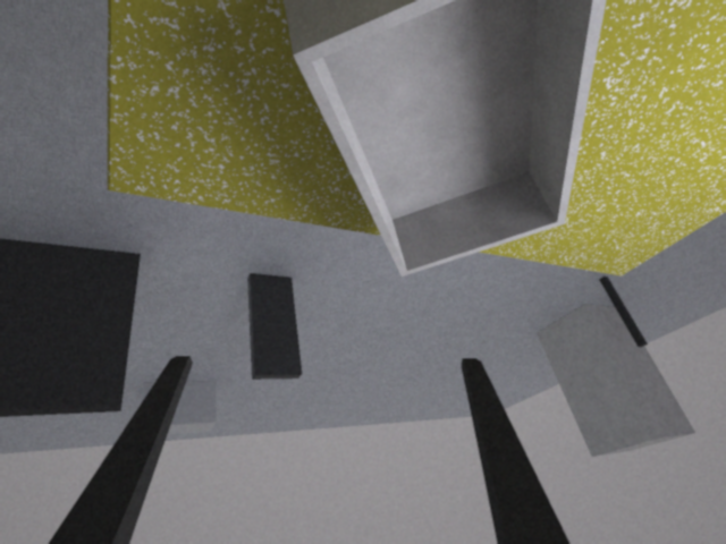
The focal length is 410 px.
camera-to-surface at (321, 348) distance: 9.4 feet
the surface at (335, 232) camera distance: 6.0 feet
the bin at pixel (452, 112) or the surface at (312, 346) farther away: The surface at (312, 346)
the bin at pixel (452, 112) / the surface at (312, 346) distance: 8.4 feet
